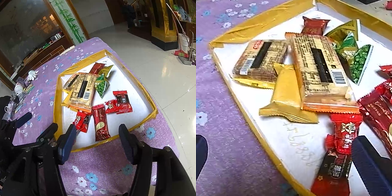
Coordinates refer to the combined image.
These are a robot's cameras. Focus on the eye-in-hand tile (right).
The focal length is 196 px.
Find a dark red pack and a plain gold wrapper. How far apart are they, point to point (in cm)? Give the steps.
Dark red pack: pixel (316, 25), depth ≈ 29.5 cm
Plain gold wrapper: pixel (287, 93), depth ≈ 21.2 cm
Difference across the image ≈ 11.3 cm
Depth difference = 29.5 − 21.2 = 8.3 cm
Straight-line distance = √(difference across the image² + depth difference²) = √(11.3² + 8.3²) = 14.0 cm
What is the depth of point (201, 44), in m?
0.390
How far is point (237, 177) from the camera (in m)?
0.190
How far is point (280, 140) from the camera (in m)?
0.211
